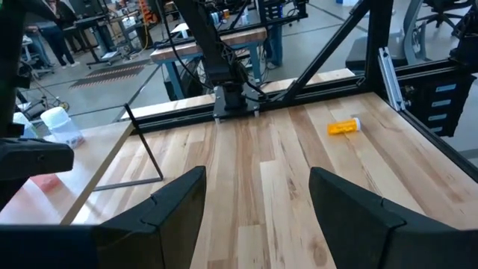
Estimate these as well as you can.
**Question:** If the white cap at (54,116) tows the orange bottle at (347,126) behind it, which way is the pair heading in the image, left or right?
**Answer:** left

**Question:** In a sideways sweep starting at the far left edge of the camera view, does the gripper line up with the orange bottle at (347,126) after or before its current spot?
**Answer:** after

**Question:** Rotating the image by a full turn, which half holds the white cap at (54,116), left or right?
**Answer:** left

